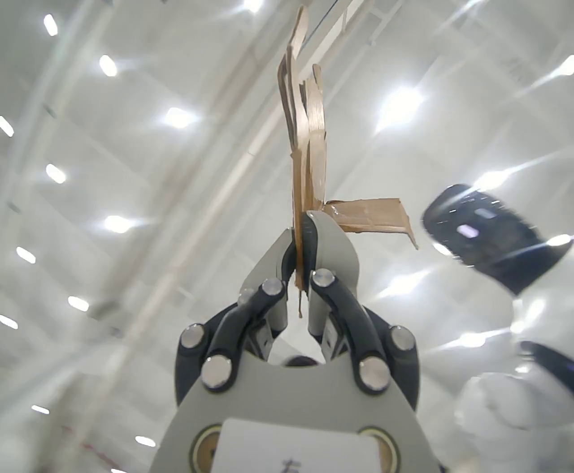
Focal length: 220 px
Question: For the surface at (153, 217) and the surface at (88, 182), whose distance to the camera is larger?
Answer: The surface at (153, 217).

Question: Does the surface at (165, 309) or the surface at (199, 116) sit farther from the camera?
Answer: The surface at (165, 309).

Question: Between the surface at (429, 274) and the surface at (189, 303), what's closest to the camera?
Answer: The surface at (429, 274).

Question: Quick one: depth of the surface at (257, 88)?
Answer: 434cm.

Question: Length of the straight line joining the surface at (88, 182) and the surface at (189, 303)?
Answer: 338cm.

